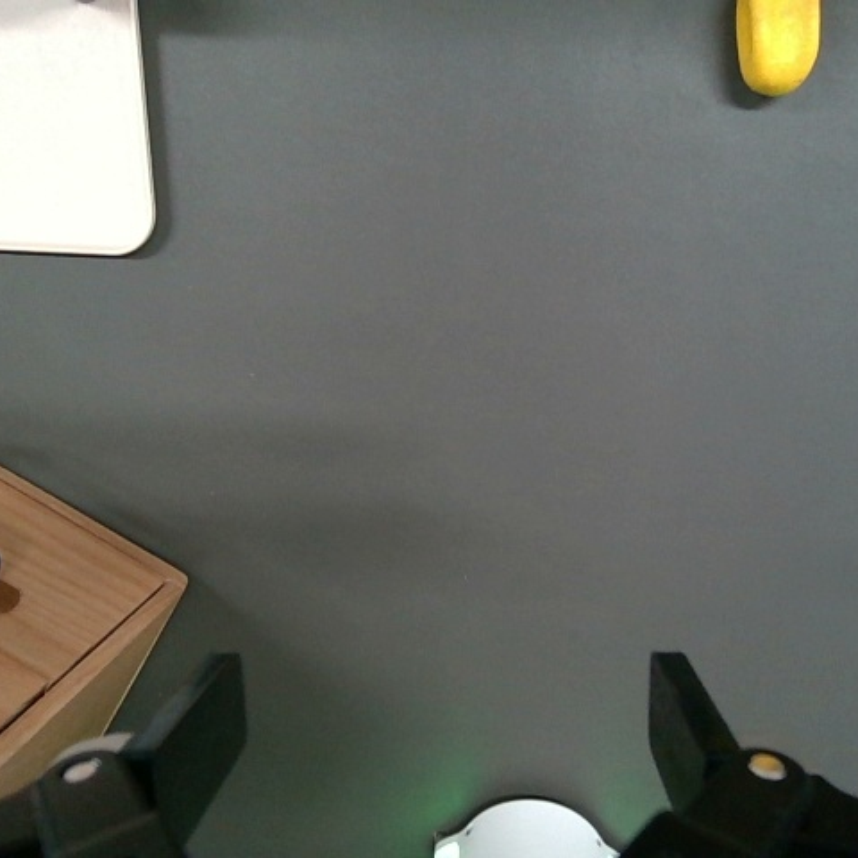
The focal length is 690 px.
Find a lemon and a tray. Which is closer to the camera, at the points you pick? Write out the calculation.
Lemon: at (778, 45), depth ≈ 42.7 cm
Tray: at (27, 143), depth ≈ 50.7 cm
Compare the depths: 42.7 < 50.7
Answer: lemon
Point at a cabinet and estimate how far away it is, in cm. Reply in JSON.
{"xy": [27, 626], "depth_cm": 46.7}
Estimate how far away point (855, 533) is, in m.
0.568
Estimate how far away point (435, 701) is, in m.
0.632
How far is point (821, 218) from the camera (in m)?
0.500
